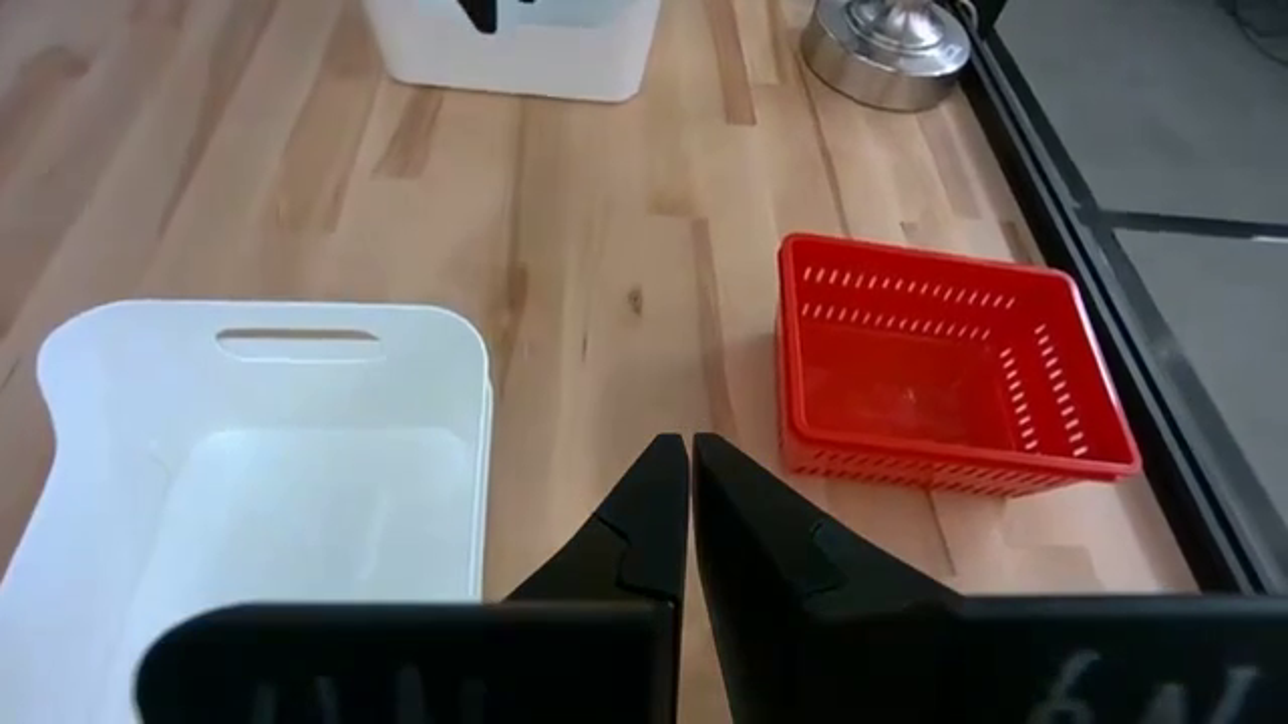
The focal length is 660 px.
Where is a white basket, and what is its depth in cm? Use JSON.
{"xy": [566, 51], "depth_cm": 42.9}
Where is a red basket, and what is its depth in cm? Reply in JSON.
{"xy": [946, 395], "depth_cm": 35.9}
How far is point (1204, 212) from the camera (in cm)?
192.3
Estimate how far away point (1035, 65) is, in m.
2.256
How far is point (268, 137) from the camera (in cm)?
40.7
